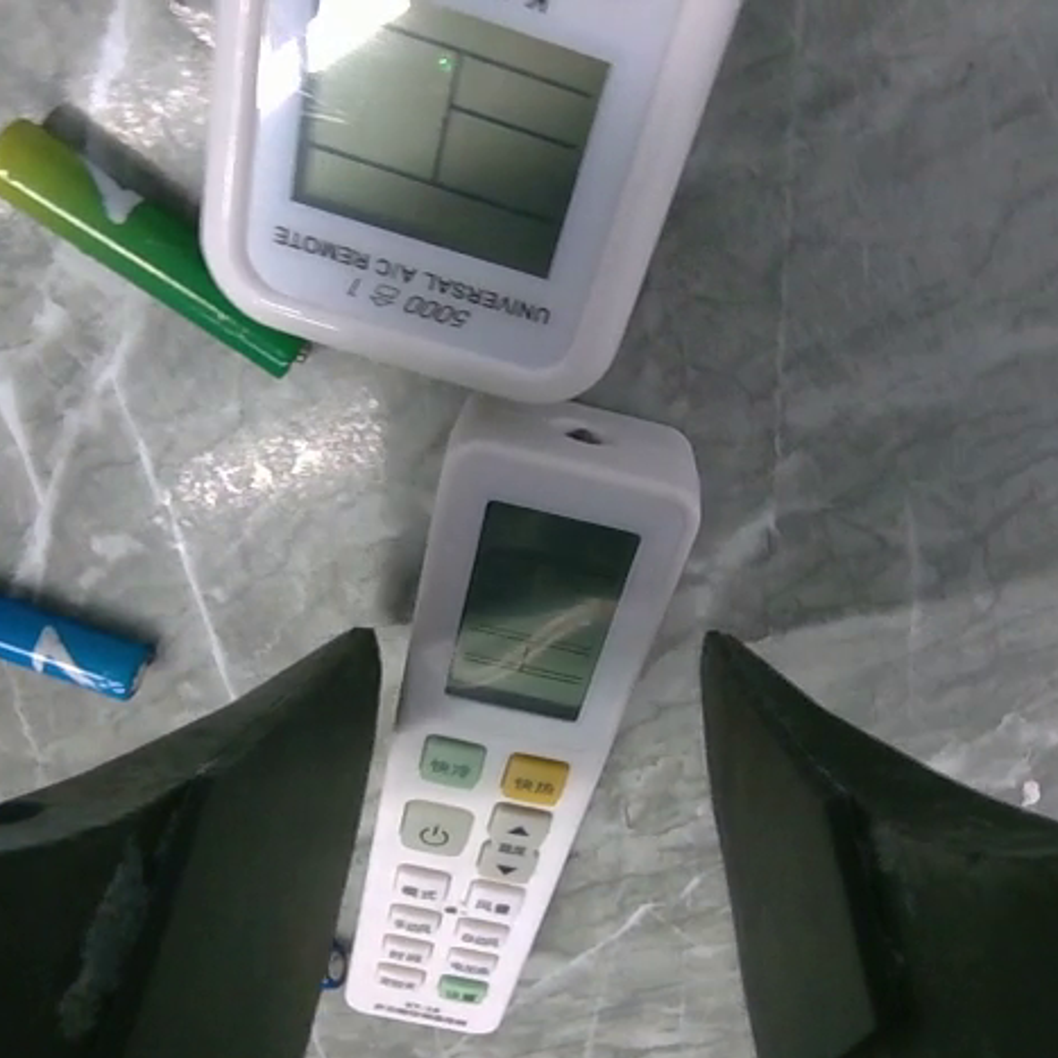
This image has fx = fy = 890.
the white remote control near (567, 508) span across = 0.034 m.
